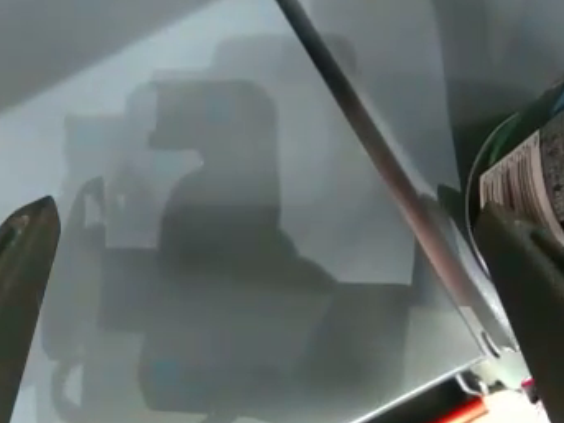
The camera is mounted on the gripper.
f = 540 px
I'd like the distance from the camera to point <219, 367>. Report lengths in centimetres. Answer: 15.5 cm
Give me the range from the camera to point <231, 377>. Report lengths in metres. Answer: 0.155 m
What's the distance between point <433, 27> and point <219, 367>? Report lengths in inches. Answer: 5.0 in
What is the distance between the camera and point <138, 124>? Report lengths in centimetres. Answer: 17.4 cm
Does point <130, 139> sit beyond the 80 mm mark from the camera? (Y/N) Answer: Y
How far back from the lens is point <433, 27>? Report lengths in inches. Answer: 7.1 in
